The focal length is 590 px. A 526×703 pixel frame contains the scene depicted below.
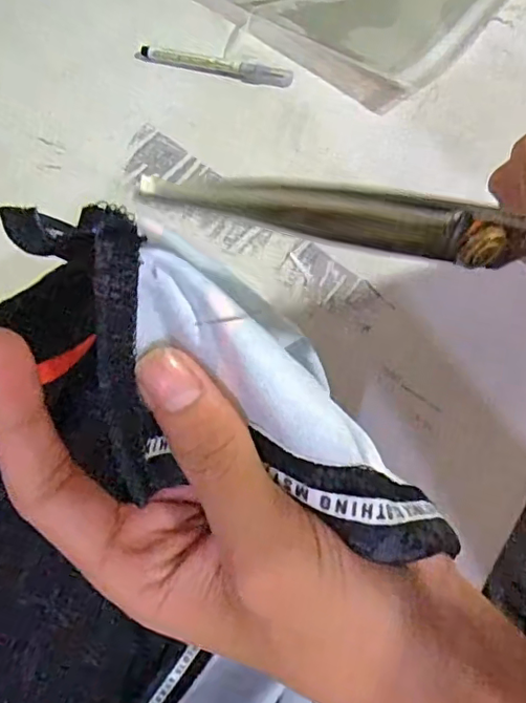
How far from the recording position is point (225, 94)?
19.02 inches

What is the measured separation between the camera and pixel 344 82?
475mm

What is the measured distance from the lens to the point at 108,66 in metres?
0.506

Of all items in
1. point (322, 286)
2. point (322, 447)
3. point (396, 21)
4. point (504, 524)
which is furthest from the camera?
point (396, 21)

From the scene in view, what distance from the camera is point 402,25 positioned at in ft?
1.550

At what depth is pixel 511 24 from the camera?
48.2 cm

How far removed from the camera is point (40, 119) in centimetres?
49.5

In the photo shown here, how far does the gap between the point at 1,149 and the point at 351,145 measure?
0.293 m

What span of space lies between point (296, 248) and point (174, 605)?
0.312 m

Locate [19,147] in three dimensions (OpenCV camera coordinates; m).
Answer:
(-0.205, -0.172, 0.483)

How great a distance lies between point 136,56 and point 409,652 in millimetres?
502

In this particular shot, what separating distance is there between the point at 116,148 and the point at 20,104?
0.110m

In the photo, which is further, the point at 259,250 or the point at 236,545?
the point at 259,250

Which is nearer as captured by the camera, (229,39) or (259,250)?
(259,250)

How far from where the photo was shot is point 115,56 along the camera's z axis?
50.7 centimetres

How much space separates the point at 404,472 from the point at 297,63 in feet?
1.131

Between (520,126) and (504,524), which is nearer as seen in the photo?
(504,524)

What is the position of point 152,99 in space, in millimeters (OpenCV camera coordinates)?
(-95, -217, 487)

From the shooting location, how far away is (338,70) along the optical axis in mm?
475

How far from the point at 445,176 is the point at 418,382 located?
169mm

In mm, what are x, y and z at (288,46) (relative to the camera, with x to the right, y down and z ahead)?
(23, -268, 492)

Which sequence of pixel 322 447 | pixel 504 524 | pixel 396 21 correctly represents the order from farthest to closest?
pixel 396 21 → pixel 504 524 → pixel 322 447

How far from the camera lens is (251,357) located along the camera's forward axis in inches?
5.74
